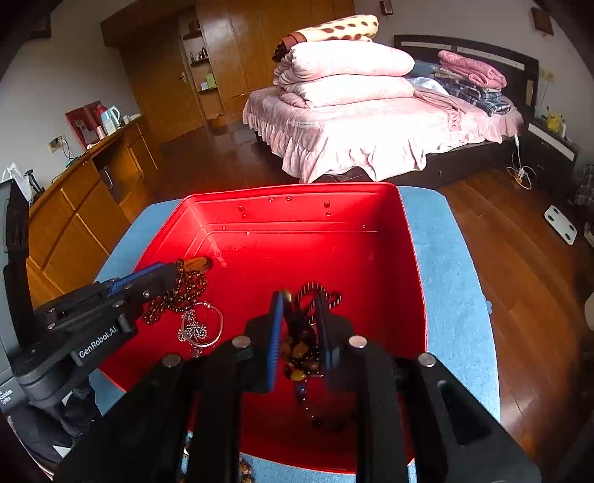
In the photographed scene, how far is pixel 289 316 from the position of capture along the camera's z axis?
0.12 metres

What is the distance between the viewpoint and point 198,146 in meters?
2.42

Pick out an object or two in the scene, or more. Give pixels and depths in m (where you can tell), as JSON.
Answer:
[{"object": "striped cord", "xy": [335, 301]}, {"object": "wooden sideboard", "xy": [85, 208]}, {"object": "dark bead necklace", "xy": [181, 293]}, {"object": "red tray", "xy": [406, 238], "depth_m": 0.160}, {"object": "blue cushion", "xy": [449, 261], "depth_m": 0.211}, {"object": "white scale", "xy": [560, 225]}]

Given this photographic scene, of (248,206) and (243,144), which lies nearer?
(248,206)

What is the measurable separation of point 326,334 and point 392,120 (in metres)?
0.93

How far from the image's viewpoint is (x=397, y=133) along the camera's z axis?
2.547 feet

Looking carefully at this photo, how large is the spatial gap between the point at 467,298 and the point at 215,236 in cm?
31.5

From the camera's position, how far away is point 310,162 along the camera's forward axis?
80.1 cm

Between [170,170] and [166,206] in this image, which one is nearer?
[166,206]

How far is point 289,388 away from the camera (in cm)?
15.5

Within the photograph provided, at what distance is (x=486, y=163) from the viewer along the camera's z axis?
1068 mm

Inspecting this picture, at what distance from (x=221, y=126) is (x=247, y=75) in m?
0.83

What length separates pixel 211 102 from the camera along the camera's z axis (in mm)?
2700

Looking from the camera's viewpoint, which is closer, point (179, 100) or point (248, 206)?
point (248, 206)

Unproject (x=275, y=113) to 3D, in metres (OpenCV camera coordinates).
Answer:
(-0.123, -0.714, 1.107)

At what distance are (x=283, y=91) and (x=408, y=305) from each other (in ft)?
4.17

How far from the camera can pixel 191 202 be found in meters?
0.26

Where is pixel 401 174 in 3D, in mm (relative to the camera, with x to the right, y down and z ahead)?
(448, -301, 886)
